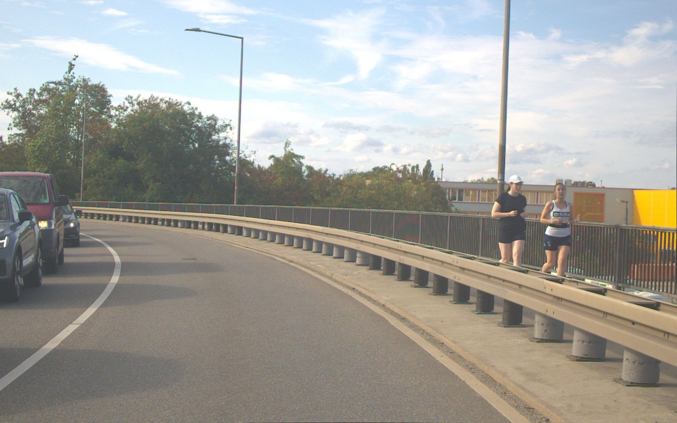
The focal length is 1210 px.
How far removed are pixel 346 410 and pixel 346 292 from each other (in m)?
9.80

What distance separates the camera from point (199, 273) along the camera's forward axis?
22.5 meters

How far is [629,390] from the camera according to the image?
29.1ft

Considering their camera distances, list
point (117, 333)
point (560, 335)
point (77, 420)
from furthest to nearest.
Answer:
point (117, 333)
point (560, 335)
point (77, 420)

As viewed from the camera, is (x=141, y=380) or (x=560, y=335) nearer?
(x=141, y=380)

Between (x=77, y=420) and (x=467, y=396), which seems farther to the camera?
(x=467, y=396)

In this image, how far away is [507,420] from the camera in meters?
8.10

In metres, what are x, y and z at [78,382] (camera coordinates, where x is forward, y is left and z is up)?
(9.82, 2.10, -1.42)

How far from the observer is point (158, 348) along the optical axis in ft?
39.3

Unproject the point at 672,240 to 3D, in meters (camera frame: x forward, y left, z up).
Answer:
(15.86, -4.42, -0.44)

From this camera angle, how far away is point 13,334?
13.0 metres

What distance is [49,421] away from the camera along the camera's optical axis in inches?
322

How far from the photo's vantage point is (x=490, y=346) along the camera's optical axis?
11.6m

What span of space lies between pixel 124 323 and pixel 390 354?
4.04 meters

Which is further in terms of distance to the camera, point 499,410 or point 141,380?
point 141,380

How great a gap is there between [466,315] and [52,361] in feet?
16.9

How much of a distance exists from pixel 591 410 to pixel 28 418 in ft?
12.6

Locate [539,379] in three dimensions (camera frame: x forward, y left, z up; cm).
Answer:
(950, -160, -134)

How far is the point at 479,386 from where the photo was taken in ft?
31.6

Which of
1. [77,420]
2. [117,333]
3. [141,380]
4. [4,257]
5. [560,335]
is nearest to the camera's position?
[77,420]

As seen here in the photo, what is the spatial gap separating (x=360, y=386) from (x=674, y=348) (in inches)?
117

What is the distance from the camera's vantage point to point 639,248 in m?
17.2

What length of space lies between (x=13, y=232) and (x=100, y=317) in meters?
2.44
